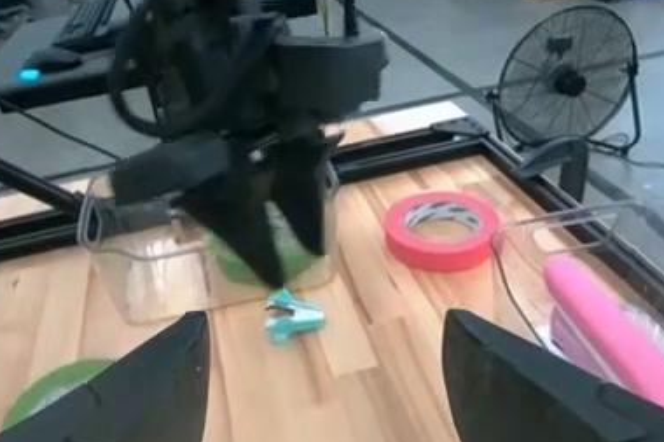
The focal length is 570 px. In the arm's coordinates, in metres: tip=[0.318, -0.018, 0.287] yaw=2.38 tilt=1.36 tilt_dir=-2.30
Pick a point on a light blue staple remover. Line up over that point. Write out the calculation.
Light blue staple remover: at (296, 315)
Where the gripper would land: below the picture
Error right in the picture ~ -0.032 m
Error up in the picture ~ 0.328 m
Picture right, in the arm's axes = (cos(yaw), sin(yaw)) = (cos(2.38), sin(2.38)) = (-0.724, 0.690)
Picture up, in the arm's axes = (-sin(yaw), cos(yaw)) = (-0.690, -0.724)
Move = error right * picture right + error up * picture up = -0.032 * (-0.724, 0.690) + 0.328 * (-0.690, -0.724) = (-0.203, -0.260) m
Target = tip + move = (0.318, -0.018) + (-0.203, -0.260) = (0.115, -0.278) m
Length of the move = sqrt((-0.203)**2 + (-0.260)**2) = 0.330 m
Lined up before moving (within 0.02 m)? 0.330 >= 0.02, so no
